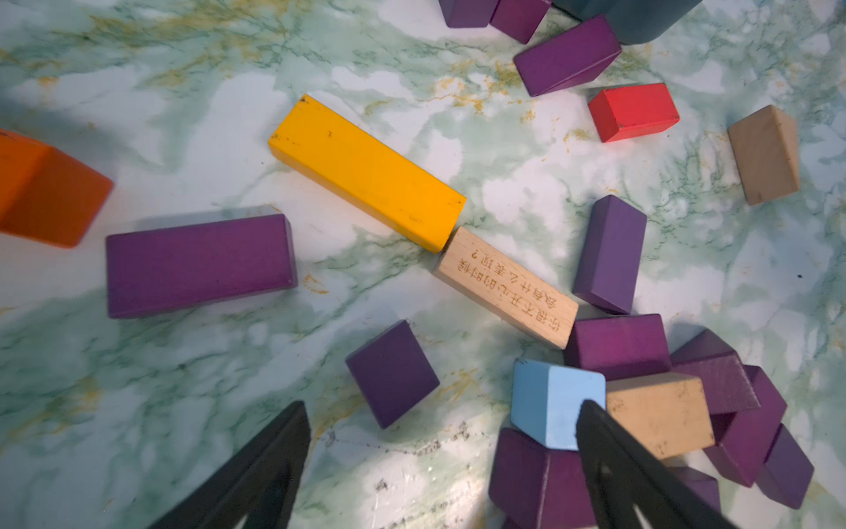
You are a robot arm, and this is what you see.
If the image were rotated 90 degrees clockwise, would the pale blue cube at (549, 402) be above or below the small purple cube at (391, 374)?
Below.
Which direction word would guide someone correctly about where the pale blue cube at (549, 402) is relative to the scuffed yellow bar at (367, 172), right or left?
Right.
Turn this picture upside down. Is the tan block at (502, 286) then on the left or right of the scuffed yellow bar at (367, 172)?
Left.
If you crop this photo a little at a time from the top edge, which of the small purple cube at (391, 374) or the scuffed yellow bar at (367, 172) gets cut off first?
The scuffed yellow bar.
